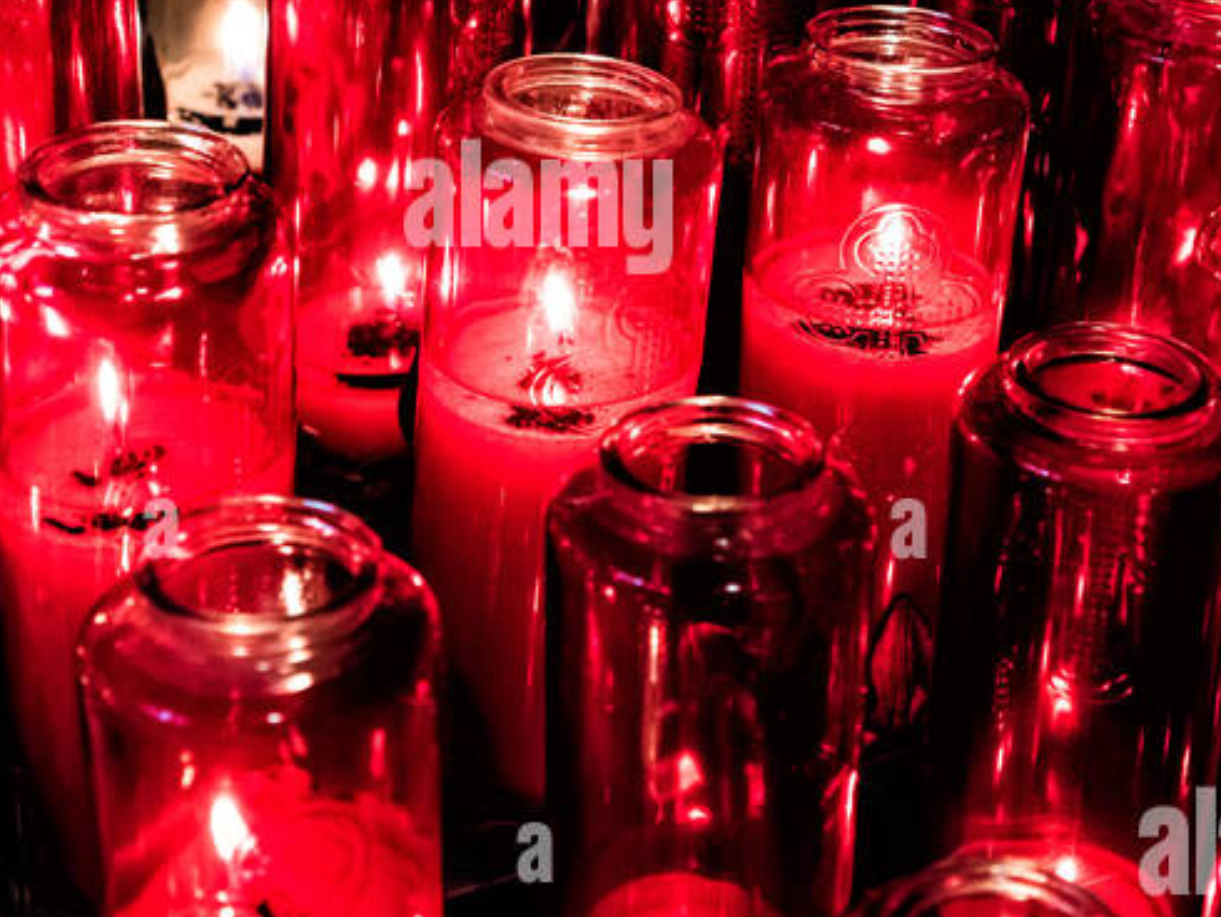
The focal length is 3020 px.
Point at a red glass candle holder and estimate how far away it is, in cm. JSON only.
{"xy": [260, 860], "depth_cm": 60.8}
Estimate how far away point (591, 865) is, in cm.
65.2
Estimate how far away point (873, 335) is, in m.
0.743
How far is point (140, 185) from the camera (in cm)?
68.6
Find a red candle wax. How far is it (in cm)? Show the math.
Location: (103, 536)
Edges: (71, 875), (160, 375)
Span in the image = sqrt((160 - 71)**2 + (875 - 375)**2) = 508 px
Real span ~ 11.6 cm
Depth = focal length * real span / span in the image = 3020 * 11.6 / 508 = 69.0 cm
